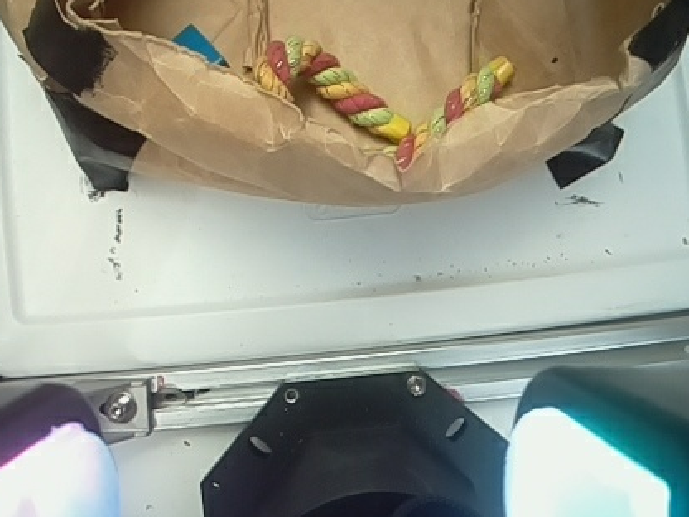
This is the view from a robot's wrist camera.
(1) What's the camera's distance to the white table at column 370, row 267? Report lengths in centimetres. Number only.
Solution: 27.0
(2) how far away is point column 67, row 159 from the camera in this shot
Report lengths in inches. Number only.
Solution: 10.3
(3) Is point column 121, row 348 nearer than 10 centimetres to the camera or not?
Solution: no
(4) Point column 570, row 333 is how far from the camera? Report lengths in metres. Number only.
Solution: 0.277
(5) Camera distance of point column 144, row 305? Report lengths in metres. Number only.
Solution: 0.263
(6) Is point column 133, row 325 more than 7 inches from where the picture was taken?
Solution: yes
